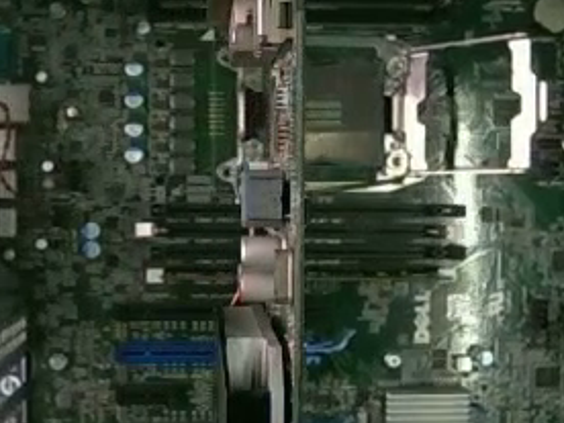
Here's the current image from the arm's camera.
Operator: Which is the more faraway one, the gpu @ (254, 409) or the surface at (5, 223)?
A. the gpu @ (254, 409) B. the surface at (5, 223)
Robot: B. the surface at (5, 223)
Operator: Estimate the true distance between the surface at (213, 256) and the motherboard @ (491, 409).
A. 0.33 m B. 0.16 m C. 0.08 m
Robot: B. 0.16 m
Operator: Estimate the camera's range to the motherboard @ (491, 409).
A. 0.74 m B. 0.41 m
Robot: B. 0.41 m
